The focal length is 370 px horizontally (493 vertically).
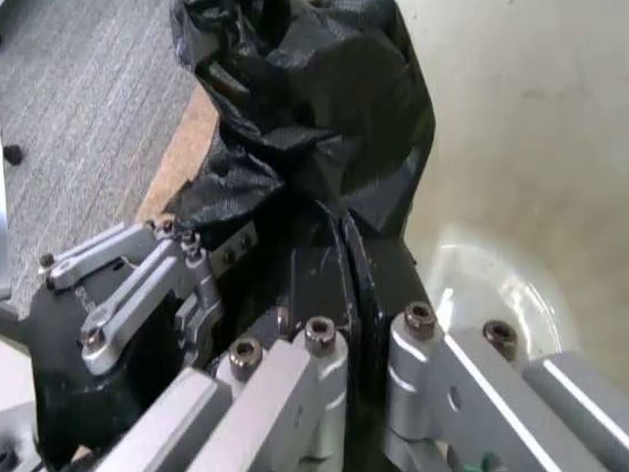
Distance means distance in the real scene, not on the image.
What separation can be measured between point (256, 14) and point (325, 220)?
5.7 cm

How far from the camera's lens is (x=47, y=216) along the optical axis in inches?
25.38

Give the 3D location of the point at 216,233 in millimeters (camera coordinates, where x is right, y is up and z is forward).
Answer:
(-39, 1, 142)

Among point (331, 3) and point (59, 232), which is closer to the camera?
point (331, 3)

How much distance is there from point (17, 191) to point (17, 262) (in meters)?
0.130

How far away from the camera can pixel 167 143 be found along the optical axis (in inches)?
25.78

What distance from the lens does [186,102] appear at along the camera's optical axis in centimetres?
68.4

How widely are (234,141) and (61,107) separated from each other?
0.818 m

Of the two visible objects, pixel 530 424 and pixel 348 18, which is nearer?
pixel 530 424

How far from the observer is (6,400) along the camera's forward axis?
0.098m

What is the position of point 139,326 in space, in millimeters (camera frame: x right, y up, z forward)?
(-58, -23, 119)

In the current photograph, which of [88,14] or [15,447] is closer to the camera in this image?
[15,447]

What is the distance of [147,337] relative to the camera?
0.122 meters

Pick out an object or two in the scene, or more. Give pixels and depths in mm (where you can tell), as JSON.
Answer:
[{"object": "bin", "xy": [527, 159]}, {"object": "bag", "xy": [302, 104], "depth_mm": 120}]

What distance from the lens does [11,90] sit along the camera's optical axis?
800mm

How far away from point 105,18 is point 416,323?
3.264ft

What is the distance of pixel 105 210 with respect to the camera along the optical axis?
62.5cm

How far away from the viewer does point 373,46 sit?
0.403 ft
